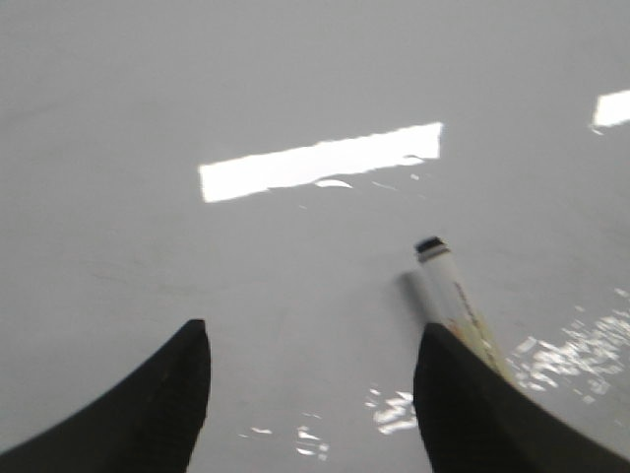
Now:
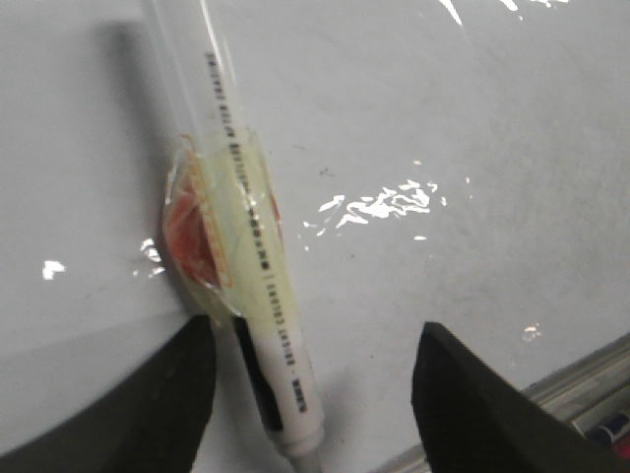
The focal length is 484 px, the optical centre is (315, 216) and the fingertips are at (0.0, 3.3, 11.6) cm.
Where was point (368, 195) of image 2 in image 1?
[549, 334]
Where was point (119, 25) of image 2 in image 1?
[407, 274]
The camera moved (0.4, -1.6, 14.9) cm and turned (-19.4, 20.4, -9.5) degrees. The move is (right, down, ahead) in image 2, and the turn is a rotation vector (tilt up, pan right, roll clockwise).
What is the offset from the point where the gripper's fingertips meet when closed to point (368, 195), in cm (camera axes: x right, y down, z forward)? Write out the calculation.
Same point in image 1: (549, 334)
Lens distortion: small, but there's too little parallax to triangulate reliably
Depth by eye ~ 16.7 cm
Right of the camera = (x - centre x) * depth / focal length = (368 - 315) * 16.7 / 484 = 1.8 cm
Down from the camera = (y - centre y) * depth / focal length = (195 - 216) * 16.7 / 484 = -0.7 cm
From the fingertips = (right, down, depth) - fingertips = (1.8, -0.7, 16.7) - (0.0, 3.3, 11.6) = (1.8, -4.0, 5.1) cm
If I closed now, would that point be between the fingertips? no
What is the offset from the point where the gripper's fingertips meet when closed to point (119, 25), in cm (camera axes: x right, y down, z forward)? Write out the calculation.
Same point in image 1: (407, 274)
Lens distortion: small
With the camera's turn undone = (407, 274) rotated by (19.4, -20.4, 9.5) degrees = (235, 107)
Parallax in x = 235 - 119 = 116 px
Pixels from centre = 235 - 315 = -80 px
Depth = (focal length * move right - pixels from centre * move ahead) / parallax = (484 * 0.4 - (-80) * 14.9) / 116 = (193.6 - (-1192)) / 116 = 1385.6 / 116 = 11.9 cm
Right of the camera = (x - centre x) * depth / focal length = (119 - 315) * 11.9 / 484 = -4.8 cm
Down from the camera = (y - centre y) * depth / focal length = (25 - 216) * 11.9 / 484 = -4.7 cm
From the fingertips = (right, down, depth) - fingertips = (-4.8, -4.7, 11.9) - (0.0, 3.3, 11.6) = (-4.8, -8.0, 0.3) cm
If I closed now, would that point be between the fingertips? no
